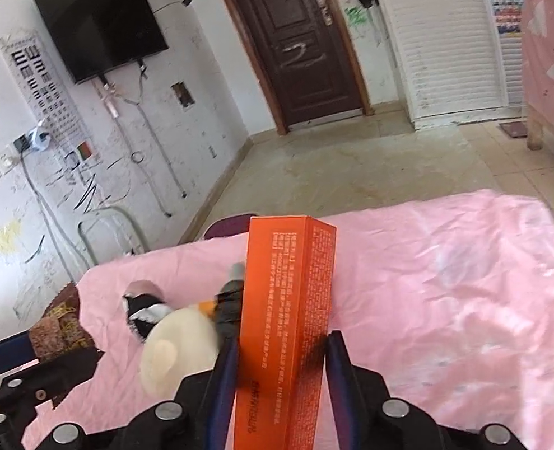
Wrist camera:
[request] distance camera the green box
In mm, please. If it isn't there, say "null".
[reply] null
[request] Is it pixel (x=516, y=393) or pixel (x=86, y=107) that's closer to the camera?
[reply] pixel (x=516, y=393)
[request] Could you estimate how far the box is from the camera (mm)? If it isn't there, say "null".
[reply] 105 mm
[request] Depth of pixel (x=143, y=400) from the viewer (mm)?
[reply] 238 mm
